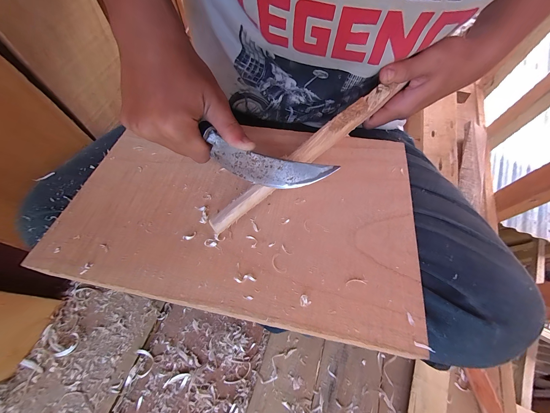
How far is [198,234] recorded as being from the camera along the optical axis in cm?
21.5

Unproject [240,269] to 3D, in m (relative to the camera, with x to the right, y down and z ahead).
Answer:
(-0.029, 0.052, 0.197)

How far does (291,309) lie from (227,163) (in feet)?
0.42

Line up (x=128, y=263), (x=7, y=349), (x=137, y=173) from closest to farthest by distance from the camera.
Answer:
1. (x=128, y=263)
2. (x=137, y=173)
3. (x=7, y=349)

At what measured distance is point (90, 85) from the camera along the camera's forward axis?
34.1 centimetres

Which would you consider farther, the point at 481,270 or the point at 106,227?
the point at 106,227

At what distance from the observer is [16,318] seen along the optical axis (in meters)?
0.33

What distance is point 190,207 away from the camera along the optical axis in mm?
231

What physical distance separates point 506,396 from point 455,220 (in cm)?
33.5

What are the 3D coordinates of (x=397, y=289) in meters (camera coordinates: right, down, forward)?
(0.095, 0.064, 0.184)

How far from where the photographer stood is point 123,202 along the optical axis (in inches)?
9.32

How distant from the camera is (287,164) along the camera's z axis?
18.5cm

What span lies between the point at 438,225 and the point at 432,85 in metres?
0.15

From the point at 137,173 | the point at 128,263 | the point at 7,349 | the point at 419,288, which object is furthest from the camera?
the point at 7,349

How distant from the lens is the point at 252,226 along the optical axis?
0.713 feet

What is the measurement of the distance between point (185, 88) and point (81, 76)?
254 mm

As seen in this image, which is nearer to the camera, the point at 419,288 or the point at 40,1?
the point at 419,288

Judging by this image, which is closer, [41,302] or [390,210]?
[390,210]

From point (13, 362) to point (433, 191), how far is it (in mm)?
604

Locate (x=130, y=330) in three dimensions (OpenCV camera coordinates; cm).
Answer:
(-22.9, 19.6, 37.8)

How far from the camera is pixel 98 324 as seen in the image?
0.38 metres

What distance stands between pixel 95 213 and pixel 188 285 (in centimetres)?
12.5

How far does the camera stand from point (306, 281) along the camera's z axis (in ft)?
0.62
